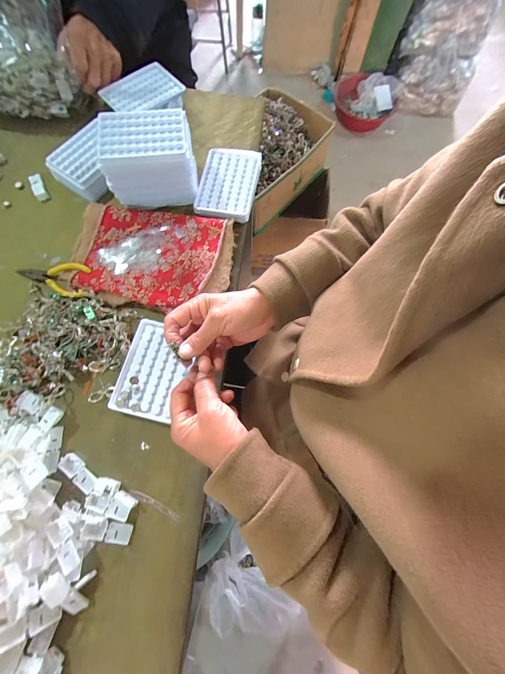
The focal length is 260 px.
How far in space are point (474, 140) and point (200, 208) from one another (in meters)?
0.358

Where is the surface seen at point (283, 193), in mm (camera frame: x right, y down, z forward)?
(97, -449, 810)

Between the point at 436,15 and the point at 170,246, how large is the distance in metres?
1.682

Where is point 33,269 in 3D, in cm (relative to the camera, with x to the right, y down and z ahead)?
(-34.9, -10.8, 41.1)

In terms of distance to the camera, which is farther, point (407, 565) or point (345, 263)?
point (345, 263)

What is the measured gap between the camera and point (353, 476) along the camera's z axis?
18.6cm

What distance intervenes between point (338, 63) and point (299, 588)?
2.056 meters

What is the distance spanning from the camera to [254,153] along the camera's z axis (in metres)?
0.441

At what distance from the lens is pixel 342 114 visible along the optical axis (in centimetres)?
134.2

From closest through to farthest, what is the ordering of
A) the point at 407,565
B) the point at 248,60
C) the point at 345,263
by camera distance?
the point at 407,565 < the point at 345,263 < the point at 248,60

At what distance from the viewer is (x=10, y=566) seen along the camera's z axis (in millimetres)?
259

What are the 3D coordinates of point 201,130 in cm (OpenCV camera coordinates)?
(-9.9, -39.9, 50.0)

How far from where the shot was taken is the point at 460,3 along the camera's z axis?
1064 millimetres

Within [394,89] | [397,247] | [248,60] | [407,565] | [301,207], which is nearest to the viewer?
[407,565]

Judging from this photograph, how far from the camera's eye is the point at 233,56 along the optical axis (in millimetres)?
1564

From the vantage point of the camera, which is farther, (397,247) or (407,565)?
(397,247)

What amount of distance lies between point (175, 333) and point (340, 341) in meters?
0.174

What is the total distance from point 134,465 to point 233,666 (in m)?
1.013

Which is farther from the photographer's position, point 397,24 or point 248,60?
point 248,60

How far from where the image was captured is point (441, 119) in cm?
141.8

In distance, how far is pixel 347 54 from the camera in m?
1.290

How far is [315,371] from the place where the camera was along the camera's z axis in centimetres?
23.7

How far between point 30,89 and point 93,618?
785mm
